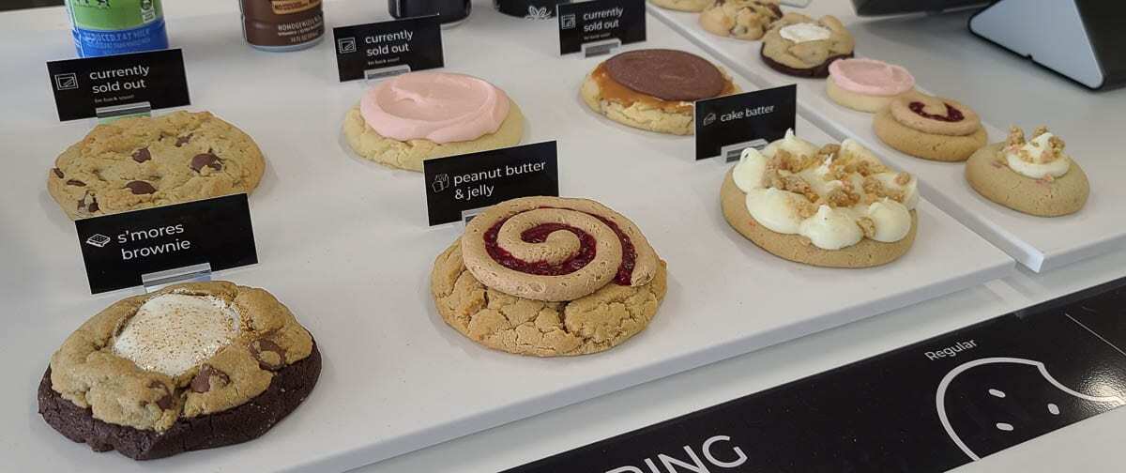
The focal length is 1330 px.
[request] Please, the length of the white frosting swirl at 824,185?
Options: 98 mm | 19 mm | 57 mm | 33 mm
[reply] 98 mm
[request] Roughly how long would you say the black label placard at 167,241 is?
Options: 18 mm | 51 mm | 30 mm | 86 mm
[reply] 86 mm
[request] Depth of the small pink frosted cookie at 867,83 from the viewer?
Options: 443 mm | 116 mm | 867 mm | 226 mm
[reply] 867 mm
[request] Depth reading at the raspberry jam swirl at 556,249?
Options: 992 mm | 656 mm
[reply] 656 mm
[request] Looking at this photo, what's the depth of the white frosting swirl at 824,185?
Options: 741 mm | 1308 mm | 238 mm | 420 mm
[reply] 741 mm
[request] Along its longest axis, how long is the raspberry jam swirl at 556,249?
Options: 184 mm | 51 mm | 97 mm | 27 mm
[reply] 97 mm
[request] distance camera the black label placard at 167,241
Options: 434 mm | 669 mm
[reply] 669 mm
